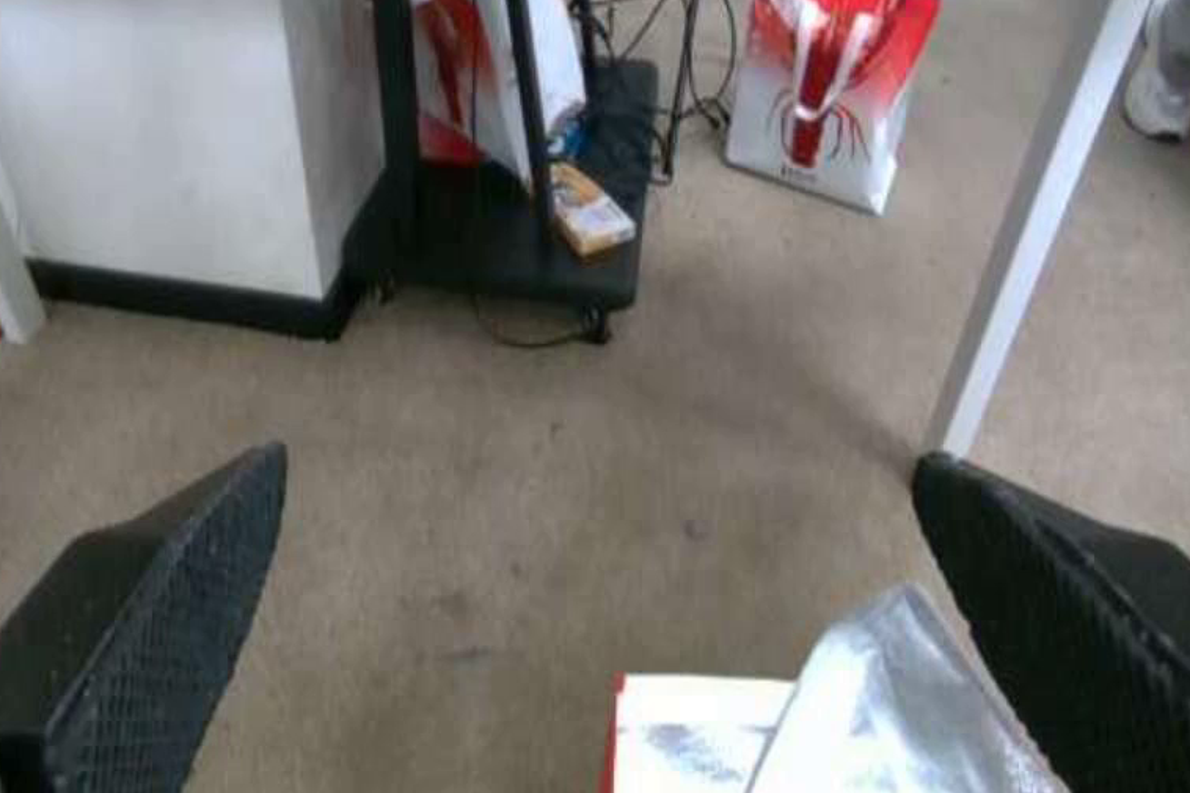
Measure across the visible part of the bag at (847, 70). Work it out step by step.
Actual span ≈ 26.1 cm
Opposite edges: (748, 43), (907, 87)
Apparent span = √((907 − 748)² + (87 − 43)²) = 165 px
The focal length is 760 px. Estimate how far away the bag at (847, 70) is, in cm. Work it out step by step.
Depth = focal length × actual span / apparent span = 760 × 26.1 / 165 = 120.2 cm
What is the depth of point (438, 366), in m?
1.035
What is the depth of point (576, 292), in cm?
103.2
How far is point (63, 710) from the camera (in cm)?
6.8
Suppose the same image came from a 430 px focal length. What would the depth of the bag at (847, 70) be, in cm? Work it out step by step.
Depth = focal length × actual span / apparent span = 430 × 26.1 / 165 = 68.0 cm
